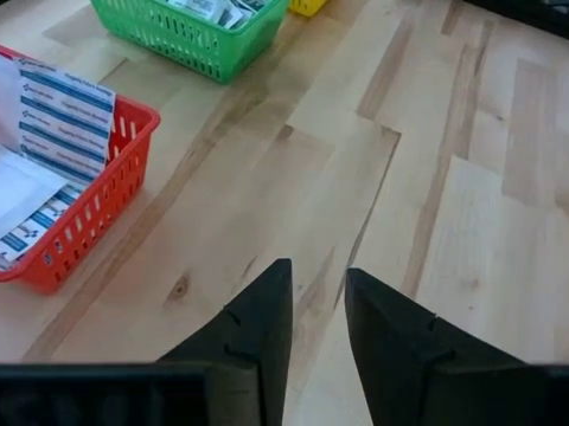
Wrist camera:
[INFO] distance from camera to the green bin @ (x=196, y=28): 27.6 cm
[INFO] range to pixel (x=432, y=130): 32.6 cm
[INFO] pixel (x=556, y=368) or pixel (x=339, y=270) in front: pixel (x=556, y=368)
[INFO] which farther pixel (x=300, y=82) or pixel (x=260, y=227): pixel (x=300, y=82)
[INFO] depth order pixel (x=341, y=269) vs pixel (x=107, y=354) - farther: pixel (x=341, y=269)
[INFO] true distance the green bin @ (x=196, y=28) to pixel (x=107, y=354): 22.2 cm
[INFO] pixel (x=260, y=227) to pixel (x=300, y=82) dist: 15.5 cm
